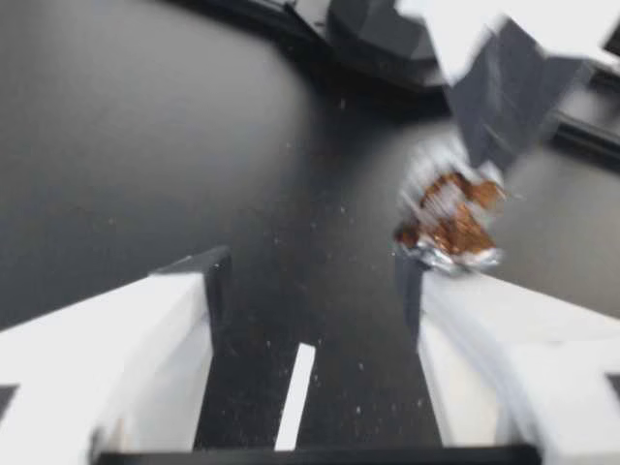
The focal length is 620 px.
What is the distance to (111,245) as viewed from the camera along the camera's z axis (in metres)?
0.35

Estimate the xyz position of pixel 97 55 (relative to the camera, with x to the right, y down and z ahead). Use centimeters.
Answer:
(-17.5, -13.1, 46.6)

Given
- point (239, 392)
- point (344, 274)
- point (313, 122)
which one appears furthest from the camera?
point (313, 122)

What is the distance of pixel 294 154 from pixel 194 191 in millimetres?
89

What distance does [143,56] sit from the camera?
48.3 centimetres

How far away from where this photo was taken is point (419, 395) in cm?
34.0

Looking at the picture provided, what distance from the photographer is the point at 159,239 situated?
0.36m

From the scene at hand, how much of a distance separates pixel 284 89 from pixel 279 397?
0.28 metres

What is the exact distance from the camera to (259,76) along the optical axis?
0.51 metres

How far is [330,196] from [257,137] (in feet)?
0.24

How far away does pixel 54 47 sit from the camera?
456 millimetres

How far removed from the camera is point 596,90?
2.313 ft

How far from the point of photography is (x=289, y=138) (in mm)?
466

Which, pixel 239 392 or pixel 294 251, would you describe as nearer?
pixel 239 392

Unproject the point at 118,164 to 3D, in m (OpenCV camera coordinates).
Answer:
(-0.134, -0.042, 0.394)

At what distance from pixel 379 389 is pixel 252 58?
317 mm

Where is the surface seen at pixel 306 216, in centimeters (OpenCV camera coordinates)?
(-1.5, -0.9, 41.2)

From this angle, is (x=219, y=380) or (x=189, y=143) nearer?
(x=219, y=380)

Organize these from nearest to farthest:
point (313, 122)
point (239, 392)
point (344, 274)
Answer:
point (239, 392), point (344, 274), point (313, 122)

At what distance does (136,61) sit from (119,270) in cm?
20.9

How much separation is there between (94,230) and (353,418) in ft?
0.59

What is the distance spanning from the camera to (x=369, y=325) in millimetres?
364

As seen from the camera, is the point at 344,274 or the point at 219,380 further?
the point at 344,274
